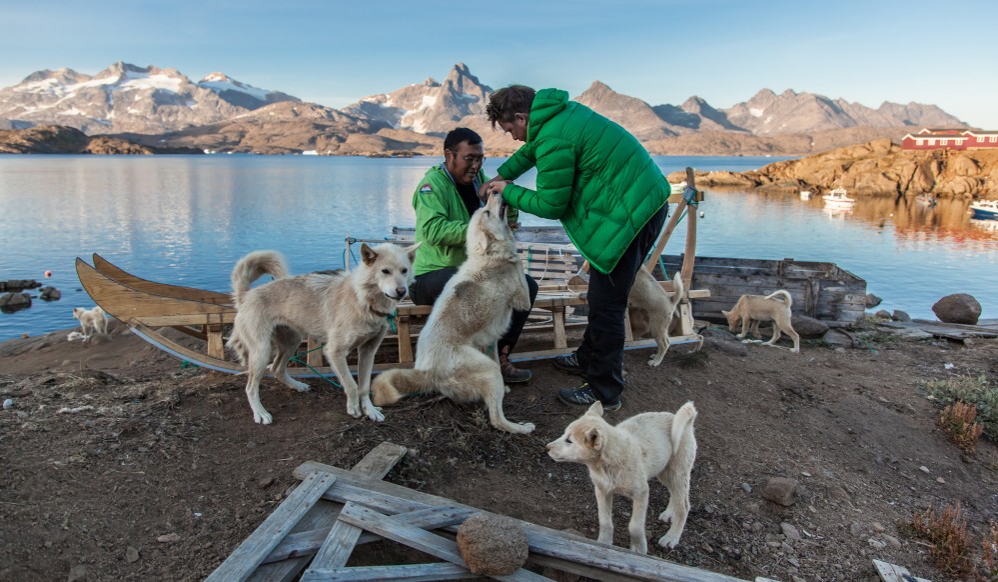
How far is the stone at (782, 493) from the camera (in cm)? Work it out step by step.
Edges: (761, 491), (798, 491)
True span ≈ 29.0 cm
Span in the image = 798 - 761 = 37 px
Focal length ≈ 560 px
Distance from the camera = focal length * true span / span in the image = 560 * 29.0 / 37 = 438.9 cm
